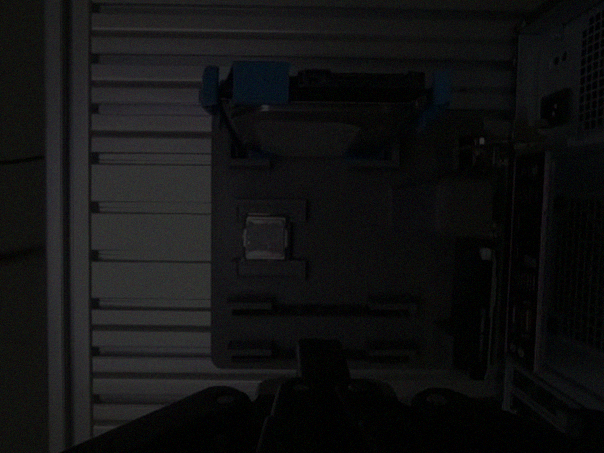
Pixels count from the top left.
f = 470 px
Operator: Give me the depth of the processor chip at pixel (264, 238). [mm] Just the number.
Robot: 357
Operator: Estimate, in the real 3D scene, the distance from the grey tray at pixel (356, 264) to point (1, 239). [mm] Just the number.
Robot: 1133
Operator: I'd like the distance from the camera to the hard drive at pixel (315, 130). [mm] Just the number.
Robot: 266
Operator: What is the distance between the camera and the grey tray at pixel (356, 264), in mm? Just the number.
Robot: 372
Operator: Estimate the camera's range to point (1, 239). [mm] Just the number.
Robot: 1159
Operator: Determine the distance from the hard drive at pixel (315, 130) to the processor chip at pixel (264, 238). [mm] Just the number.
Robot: 117
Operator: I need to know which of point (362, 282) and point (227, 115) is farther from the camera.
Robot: point (362, 282)
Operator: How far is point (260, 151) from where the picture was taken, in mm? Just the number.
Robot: 335
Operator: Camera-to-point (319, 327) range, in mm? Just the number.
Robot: 372
